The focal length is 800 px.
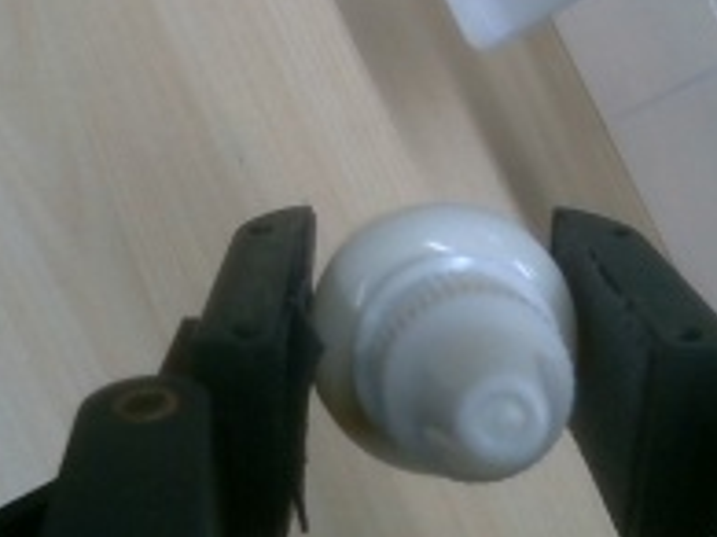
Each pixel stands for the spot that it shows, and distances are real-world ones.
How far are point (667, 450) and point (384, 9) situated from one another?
7.26 inches

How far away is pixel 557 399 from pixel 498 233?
0.02 meters

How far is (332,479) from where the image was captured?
23.5 centimetres

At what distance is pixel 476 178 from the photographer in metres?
0.23

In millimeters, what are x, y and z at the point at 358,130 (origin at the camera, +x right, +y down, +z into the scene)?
(0, -41, 233)

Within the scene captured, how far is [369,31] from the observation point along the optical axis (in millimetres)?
233

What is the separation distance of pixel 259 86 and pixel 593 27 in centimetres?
10.1

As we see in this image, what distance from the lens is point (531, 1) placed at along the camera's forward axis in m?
0.17

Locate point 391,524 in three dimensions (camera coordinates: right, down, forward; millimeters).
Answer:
(10, 74, 236)

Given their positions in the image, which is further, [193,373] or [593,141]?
[593,141]

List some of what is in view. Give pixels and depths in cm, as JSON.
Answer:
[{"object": "small white bottle", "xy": [446, 336], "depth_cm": 7.7}]

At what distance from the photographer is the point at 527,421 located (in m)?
0.07

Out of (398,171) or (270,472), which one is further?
(398,171)

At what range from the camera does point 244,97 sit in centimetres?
23.2

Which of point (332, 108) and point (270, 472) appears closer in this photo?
point (270, 472)

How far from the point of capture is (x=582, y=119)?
236 mm

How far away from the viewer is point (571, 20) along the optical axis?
0.23 meters

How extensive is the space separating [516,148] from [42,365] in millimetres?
152
